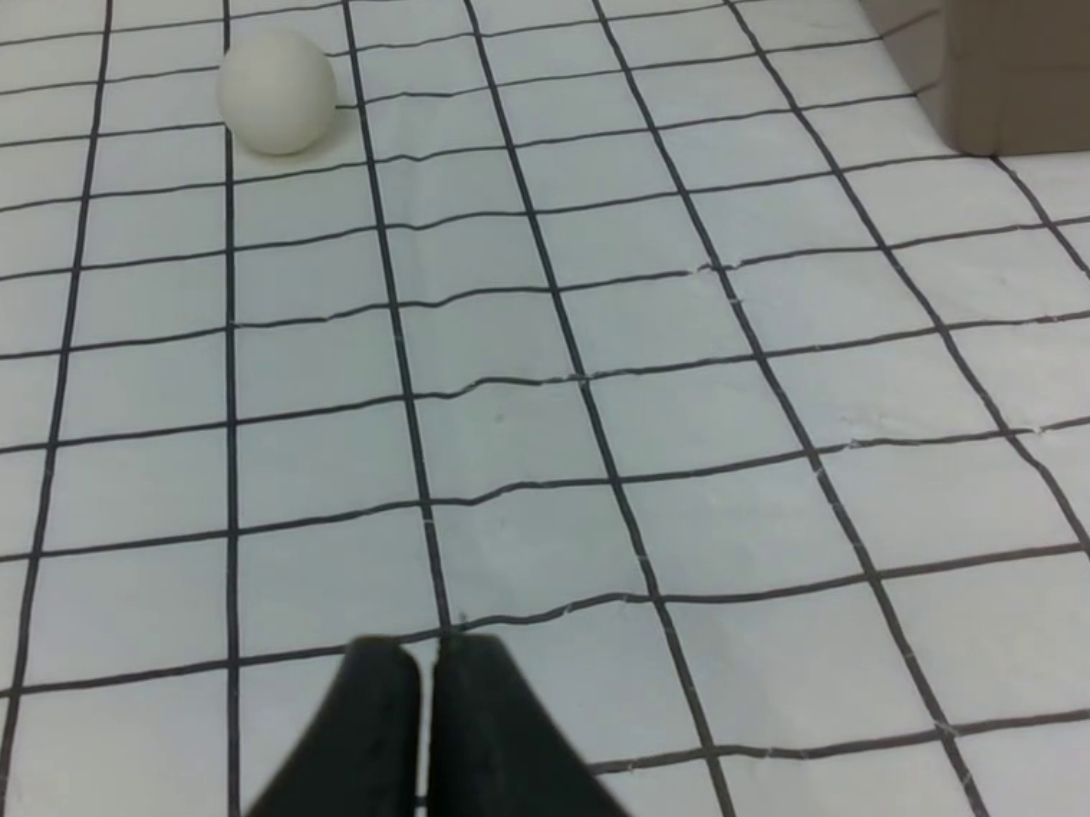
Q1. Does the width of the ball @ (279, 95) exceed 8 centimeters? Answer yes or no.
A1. No.

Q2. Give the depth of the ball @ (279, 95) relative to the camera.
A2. 42.2 centimeters.

